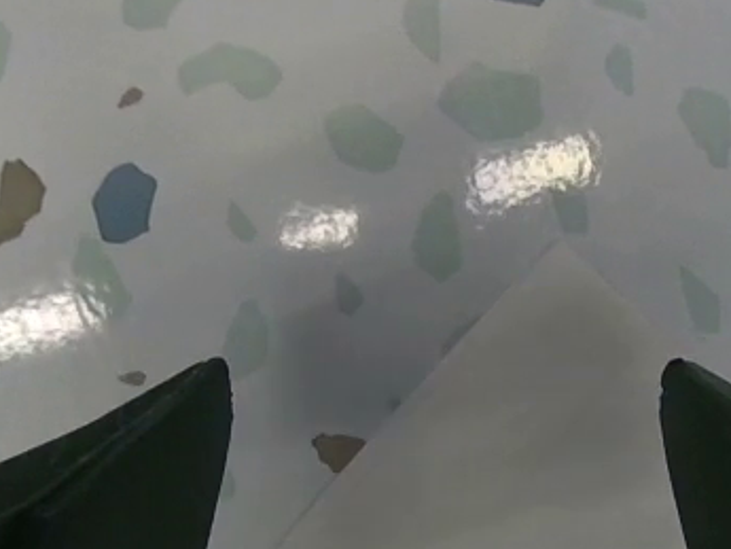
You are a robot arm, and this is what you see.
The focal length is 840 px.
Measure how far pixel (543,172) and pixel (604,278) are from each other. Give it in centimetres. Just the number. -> 2.5
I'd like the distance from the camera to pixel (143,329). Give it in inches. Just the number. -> 6.7
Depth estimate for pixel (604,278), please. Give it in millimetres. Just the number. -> 166
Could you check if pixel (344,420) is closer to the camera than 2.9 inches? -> No
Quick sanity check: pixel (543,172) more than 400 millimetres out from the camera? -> No
